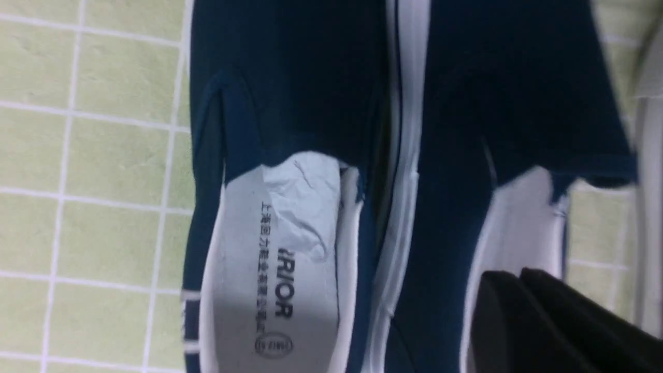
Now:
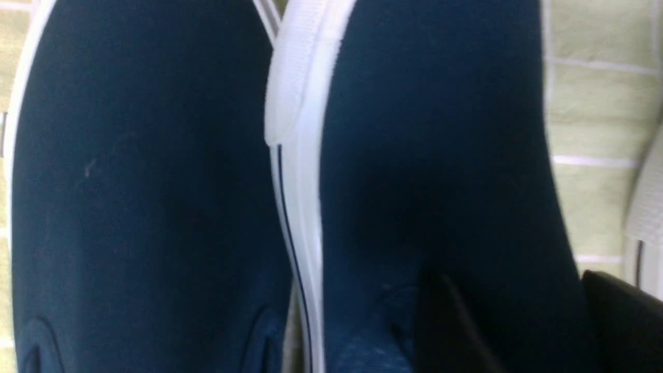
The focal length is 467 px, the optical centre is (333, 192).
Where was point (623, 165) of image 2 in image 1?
[632, 43]
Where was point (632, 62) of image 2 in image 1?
out of view
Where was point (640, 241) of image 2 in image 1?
[644, 98]
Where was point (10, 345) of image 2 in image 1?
[163, 132]
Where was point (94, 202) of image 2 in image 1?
out of view
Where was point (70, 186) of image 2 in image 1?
out of view
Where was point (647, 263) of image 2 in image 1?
[646, 113]
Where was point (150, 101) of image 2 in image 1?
out of view
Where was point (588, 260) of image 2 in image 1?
hidden
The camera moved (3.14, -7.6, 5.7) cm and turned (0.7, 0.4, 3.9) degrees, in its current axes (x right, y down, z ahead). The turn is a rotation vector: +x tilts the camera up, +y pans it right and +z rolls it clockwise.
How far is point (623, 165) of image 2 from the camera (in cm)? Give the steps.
Match in image 1: (632, 43)
Lens distortion: small
With the camera's turn undone = (632, 43) rotated by (-0.7, -0.4, -3.9) degrees = (616, 30)
Shift in y = 30 - 165 = -135 px
Pixels from centre = 30 - 192 = -162 px
Depth = (focal length * move down - pixels from centre * move ahead) / shift = (467 * (-7.6) - (-162) * 5.7) / (-135) = (-3549.2 - (-923.4)) / (-135) = -2625.8 / (-135) = 19.5 cm
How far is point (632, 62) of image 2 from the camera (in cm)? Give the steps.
Match in image 1: out of view, so can't triangulate
Depth ≈ 19.5 cm
